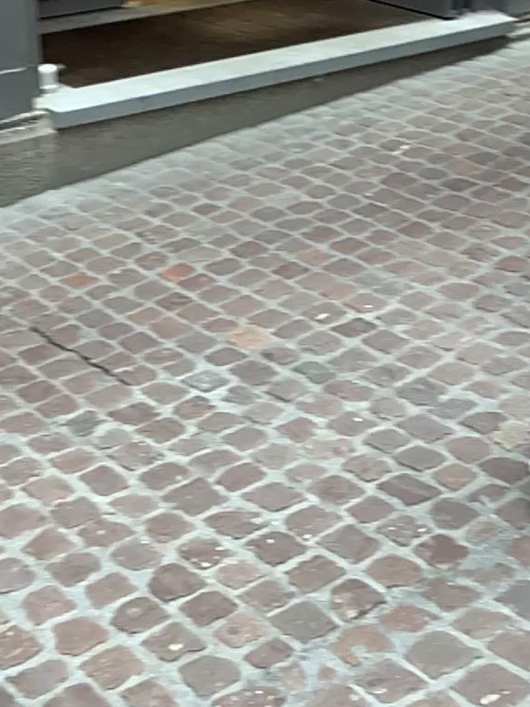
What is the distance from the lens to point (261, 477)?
2977 mm

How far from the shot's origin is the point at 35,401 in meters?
3.30

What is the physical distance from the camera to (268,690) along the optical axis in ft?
7.82

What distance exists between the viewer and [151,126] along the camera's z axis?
4.68m

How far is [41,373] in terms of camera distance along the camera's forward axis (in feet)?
11.2

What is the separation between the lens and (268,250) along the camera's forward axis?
13.2ft

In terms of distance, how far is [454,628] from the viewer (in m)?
2.50

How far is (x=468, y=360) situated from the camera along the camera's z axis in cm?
339

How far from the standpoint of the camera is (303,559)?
2715 millimetres
